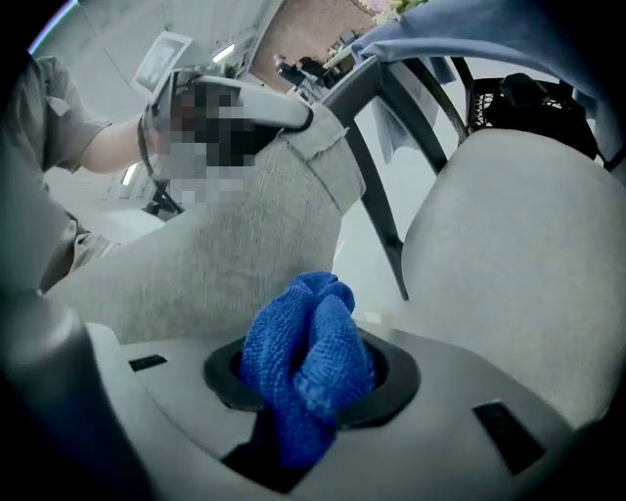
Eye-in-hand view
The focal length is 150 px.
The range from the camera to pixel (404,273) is 19.1 cm.
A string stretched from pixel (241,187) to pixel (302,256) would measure 7.3 cm.
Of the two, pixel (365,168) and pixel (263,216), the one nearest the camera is pixel (263,216).
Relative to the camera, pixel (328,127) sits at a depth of 10.5 cm.
